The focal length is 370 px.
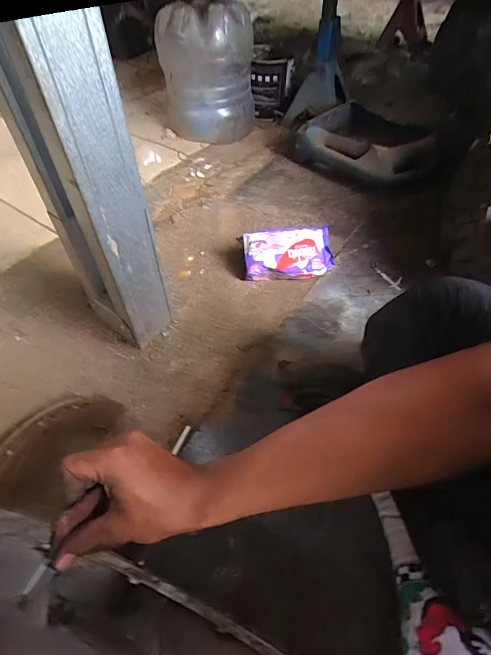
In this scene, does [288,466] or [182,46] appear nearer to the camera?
[288,466]

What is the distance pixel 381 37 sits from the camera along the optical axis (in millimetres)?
1175

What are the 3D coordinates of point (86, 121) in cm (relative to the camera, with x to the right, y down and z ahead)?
(-14.4, -18.6, 32.7)

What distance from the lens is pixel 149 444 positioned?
0.338 metres

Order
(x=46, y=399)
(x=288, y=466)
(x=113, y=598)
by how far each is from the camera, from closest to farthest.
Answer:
1. (x=288, y=466)
2. (x=113, y=598)
3. (x=46, y=399)

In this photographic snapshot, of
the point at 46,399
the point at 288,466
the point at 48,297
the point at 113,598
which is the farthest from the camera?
the point at 48,297

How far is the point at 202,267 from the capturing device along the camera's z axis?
2.296 feet

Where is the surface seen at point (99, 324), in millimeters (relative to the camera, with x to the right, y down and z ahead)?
(-244, -5, 612)

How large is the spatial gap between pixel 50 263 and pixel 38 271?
0.026 m

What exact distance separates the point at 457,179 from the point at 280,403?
1.646ft

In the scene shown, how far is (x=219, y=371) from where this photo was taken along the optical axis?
567mm

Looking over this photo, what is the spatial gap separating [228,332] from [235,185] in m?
0.426

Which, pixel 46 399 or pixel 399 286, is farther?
pixel 399 286

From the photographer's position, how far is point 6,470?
1.491 ft

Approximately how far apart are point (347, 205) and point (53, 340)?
0.652m

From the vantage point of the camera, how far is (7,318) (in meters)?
0.622

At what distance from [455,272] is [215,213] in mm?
486

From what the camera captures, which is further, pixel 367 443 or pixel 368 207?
pixel 368 207

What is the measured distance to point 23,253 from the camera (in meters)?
0.702

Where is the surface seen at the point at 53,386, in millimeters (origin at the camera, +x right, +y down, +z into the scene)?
(-292, 90, 559)

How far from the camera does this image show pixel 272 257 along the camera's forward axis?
652 millimetres

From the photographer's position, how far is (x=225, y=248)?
73.9 cm

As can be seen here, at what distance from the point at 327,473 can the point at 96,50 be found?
40.0cm
